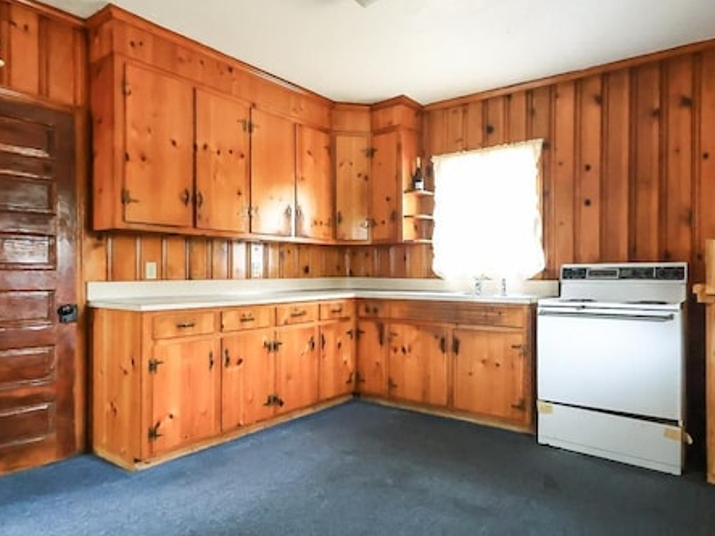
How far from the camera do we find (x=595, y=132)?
11.5ft

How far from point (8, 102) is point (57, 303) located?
3.70ft

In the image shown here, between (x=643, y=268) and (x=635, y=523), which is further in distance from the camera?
(x=643, y=268)

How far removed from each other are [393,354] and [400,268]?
91 cm

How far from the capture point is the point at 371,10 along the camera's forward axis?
9.15ft

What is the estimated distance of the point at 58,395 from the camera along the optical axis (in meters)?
2.93

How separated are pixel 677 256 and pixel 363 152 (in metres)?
2.62

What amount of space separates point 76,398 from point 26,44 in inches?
80.4

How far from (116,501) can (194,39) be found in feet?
8.91

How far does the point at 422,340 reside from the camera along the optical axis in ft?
12.6

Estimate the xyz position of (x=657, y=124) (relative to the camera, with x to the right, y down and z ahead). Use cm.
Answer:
(205, -98, 326)

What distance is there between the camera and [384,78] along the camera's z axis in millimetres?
3805

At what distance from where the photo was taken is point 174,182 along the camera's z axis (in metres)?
3.20

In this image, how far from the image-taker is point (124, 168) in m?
2.94

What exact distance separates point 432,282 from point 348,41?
211cm

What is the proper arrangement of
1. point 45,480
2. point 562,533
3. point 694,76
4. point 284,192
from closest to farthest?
point 562,533, point 45,480, point 694,76, point 284,192

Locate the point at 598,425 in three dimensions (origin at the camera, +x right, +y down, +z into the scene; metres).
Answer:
(1.43, 0.94, 2.87)

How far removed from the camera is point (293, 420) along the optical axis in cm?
365

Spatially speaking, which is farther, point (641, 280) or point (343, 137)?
point (343, 137)

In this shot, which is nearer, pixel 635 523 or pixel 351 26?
pixel 635 523

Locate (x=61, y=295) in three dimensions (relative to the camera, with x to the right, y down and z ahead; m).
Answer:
(-1.71, 0.16, 2.93)

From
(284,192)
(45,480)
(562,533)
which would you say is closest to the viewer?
(562,533)

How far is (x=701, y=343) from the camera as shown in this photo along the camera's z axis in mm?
2996
